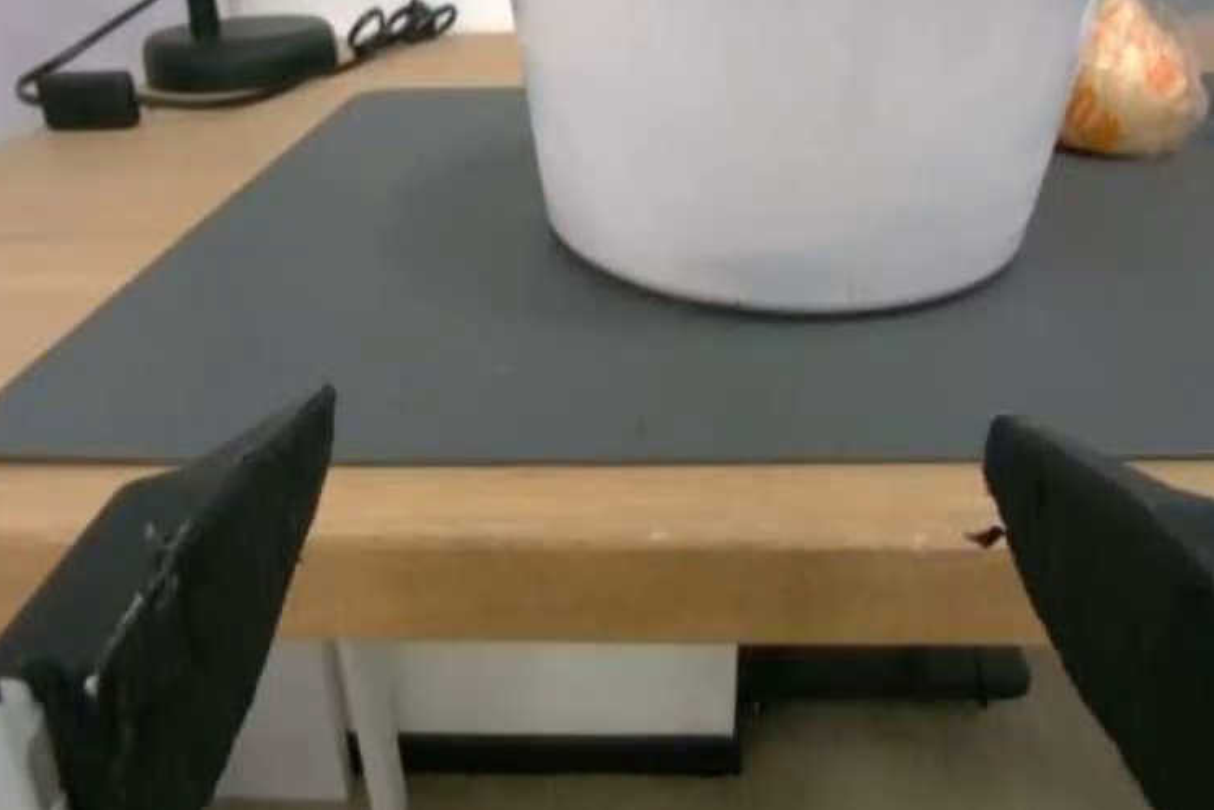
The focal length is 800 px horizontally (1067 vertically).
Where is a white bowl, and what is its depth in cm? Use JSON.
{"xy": [810, 85], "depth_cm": 21.0}
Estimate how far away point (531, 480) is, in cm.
19.6
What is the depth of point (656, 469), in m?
0.198
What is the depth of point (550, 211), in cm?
30.7
